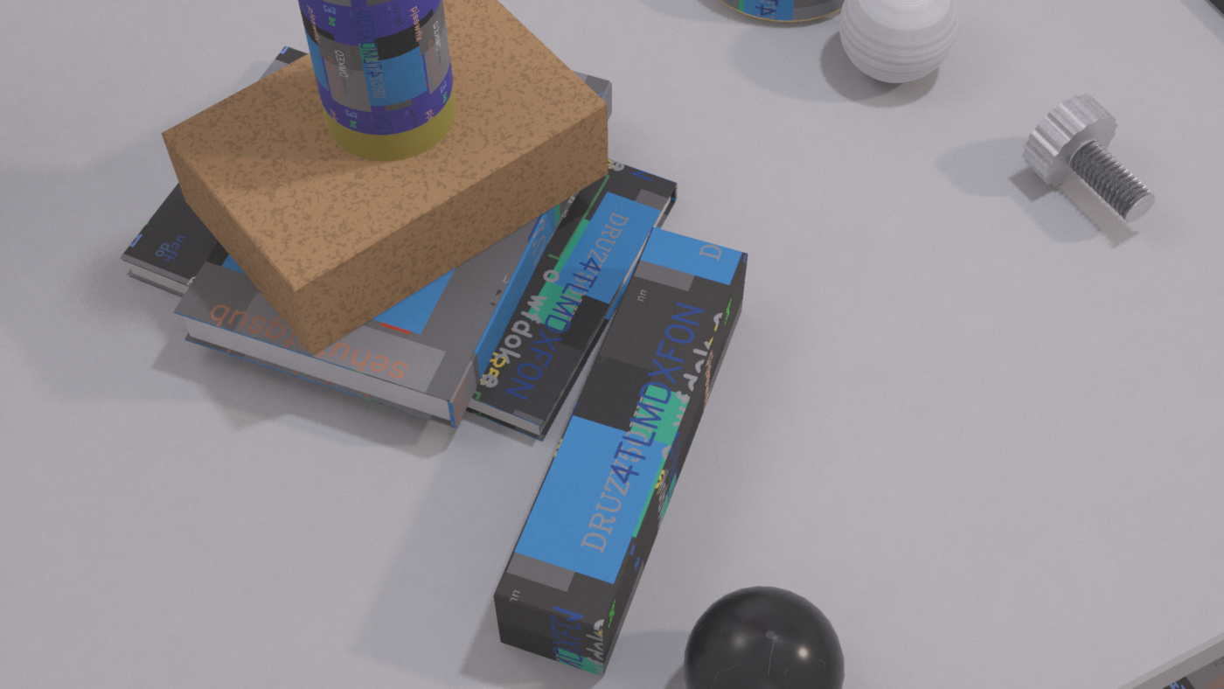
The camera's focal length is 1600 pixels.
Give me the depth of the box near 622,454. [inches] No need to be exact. 22
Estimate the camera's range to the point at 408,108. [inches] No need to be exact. 23
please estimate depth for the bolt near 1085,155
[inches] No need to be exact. 26
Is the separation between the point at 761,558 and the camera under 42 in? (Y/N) Y
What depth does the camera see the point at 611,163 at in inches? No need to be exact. 27
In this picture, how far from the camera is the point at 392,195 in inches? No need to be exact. 23
